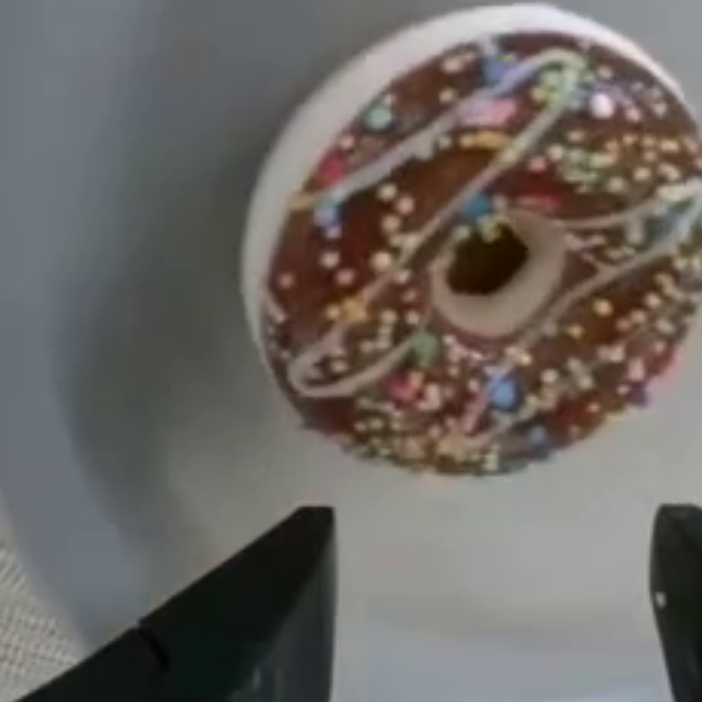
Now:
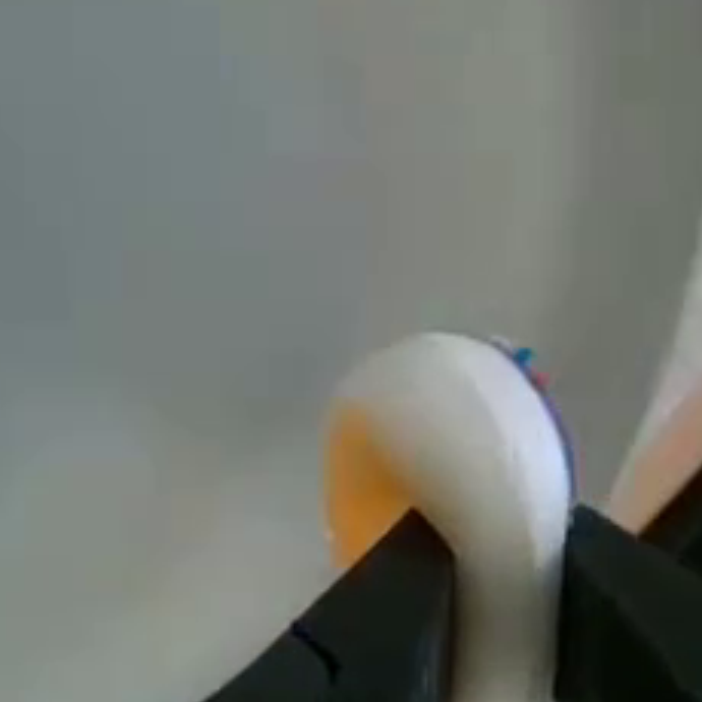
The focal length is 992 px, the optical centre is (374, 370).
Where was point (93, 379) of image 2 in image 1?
out of view
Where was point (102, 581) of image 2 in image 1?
out of view
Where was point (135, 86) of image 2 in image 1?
out of view
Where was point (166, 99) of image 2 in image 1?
out of view
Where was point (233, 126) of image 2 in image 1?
out of view
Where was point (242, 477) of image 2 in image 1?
out of view
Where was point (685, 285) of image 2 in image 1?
out of view
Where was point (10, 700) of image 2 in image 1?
out of view
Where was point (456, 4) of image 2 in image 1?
out of view
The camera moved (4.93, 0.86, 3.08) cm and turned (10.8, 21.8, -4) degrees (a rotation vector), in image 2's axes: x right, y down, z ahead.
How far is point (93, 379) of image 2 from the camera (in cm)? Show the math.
In image 1: out of view, so can't triangulate
Depth ≈ 12.0 cm
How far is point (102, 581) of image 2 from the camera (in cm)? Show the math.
In image 1: out of view, so can't triangulate
Depth ≈ 13.4 cm
